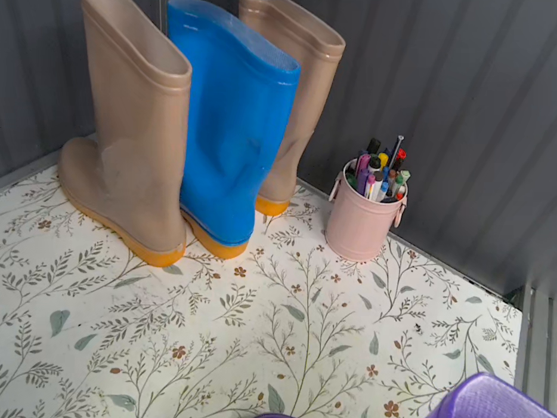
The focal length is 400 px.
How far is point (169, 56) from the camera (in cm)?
34.9
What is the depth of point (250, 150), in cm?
44.8
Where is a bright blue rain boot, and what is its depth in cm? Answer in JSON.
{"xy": [245, 77], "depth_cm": 40.2}
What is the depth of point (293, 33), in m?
0.473
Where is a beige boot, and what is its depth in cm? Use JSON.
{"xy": [277, 17], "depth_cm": 48.2}
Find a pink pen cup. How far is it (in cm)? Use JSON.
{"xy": [360, 221], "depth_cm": 56.1}
